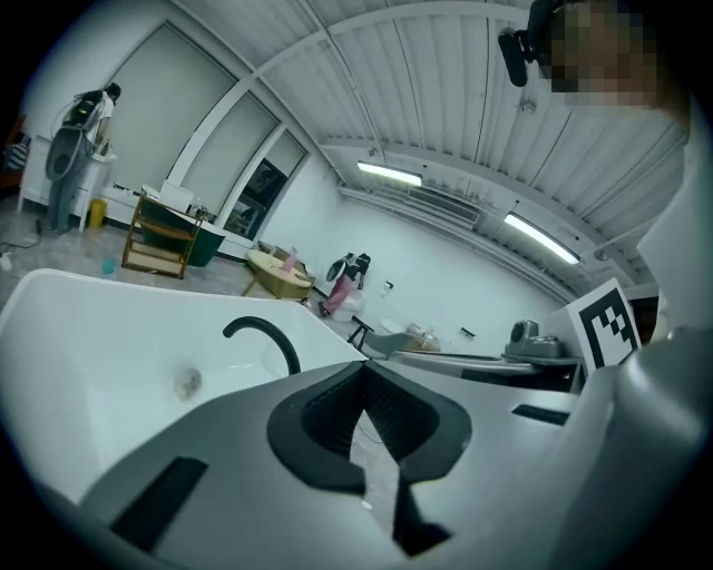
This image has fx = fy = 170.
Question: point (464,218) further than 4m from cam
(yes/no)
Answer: no

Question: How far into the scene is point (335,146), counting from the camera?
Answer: 2.40m

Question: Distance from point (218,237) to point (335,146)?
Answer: 2.34m

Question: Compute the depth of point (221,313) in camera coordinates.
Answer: 0.71m

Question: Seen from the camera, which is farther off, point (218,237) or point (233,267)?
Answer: point (233,267)

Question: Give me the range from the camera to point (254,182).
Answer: 2.39m

